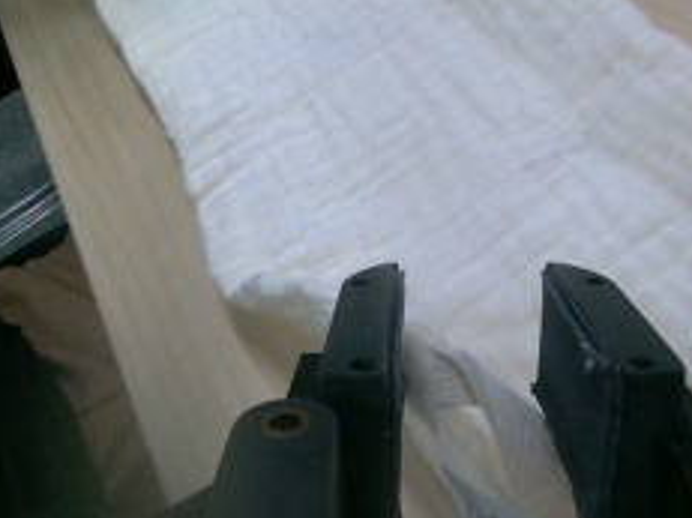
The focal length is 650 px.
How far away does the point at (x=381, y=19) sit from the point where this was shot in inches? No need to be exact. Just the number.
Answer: 9
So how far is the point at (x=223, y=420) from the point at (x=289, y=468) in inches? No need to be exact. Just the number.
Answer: 4
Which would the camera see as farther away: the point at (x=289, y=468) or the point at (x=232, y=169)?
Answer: point at (x=232, y=169)
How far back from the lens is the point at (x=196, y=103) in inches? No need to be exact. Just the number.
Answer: 10
